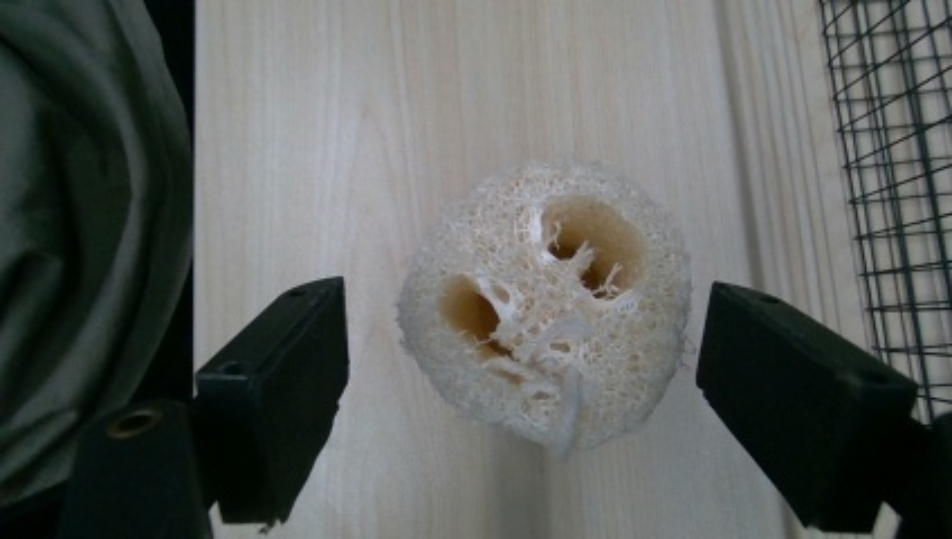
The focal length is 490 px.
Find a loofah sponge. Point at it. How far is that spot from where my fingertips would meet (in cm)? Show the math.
Where the fingertips would meet: pixel (513, 297), depth ≈ 11.2 cm
Loofah sponge: pixel (546, 293), depth ≈ 10.1 cm
Ahead = object depth - fingertip depth = 10.1 - 11.2 = -1.1 cm
Right of the fingertips ≈ 0.6 cm
Down from the fingertips ≈ -0.2 cm
Total distance = sqrt(ahead^2 + right^2 + down^2) = sqrt((-1.1)^2 + 0.6^2 + (-0.2)^2) = 1.3 cm
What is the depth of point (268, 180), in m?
0.192
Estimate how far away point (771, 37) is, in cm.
18.7
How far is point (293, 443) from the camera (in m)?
0.074
